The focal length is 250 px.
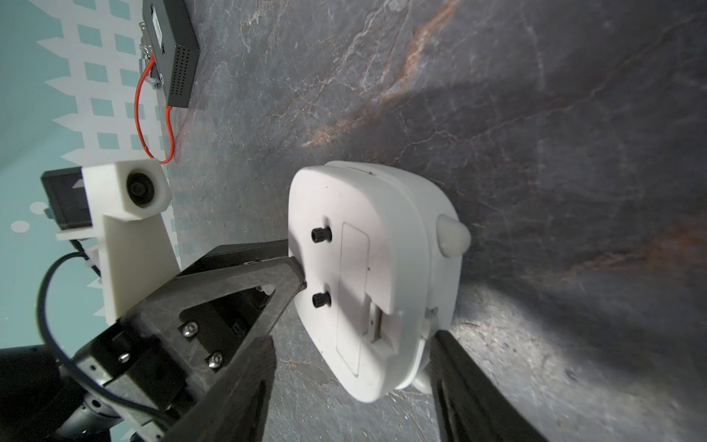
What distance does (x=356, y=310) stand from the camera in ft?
0.358

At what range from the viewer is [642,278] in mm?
80

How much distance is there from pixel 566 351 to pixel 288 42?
23.4 cm

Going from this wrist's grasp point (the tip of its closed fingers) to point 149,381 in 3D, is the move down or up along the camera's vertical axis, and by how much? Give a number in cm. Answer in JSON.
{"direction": "down", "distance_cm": 2.8}

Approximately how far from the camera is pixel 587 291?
8.9 cm

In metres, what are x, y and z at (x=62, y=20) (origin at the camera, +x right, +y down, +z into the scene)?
(-0.529, -0.334, 0.455)

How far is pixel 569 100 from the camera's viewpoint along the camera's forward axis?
87mm

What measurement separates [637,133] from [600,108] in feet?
0.041

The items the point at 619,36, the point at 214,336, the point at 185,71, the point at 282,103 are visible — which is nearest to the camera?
the point at 619,36

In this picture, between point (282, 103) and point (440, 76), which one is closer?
point (440, 76)

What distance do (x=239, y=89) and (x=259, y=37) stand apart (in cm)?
5.7

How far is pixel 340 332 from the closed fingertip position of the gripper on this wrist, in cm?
2.7

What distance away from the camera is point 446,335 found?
0.085 m

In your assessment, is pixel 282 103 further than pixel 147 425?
Yes

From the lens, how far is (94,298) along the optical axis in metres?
0.504

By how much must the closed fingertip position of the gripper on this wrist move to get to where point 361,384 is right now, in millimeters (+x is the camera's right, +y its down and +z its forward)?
(5, 23, 19)

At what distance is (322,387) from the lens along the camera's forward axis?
22.0 centimetres

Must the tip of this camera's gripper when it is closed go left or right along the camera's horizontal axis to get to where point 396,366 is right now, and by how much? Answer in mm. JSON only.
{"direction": "right", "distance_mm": 19}

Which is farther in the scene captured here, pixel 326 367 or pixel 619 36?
pixel 326 367

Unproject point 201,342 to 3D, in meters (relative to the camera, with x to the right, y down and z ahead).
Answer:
(-0.079, 0.065, 0.133)

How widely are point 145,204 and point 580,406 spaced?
23.2cm

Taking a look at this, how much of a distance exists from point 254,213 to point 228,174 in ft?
0.236

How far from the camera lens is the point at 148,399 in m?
0.122

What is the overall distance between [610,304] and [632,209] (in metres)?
0.031

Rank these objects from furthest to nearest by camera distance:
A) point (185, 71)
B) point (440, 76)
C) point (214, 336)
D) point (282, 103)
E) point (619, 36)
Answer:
point (185, 71)
point (282, 103)
point (214, 336)
point (440, 76)
point (619, 36)

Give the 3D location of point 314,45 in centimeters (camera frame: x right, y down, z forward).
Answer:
(-2.3, -10.8, 17.1)

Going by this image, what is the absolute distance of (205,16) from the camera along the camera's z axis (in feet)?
0.938
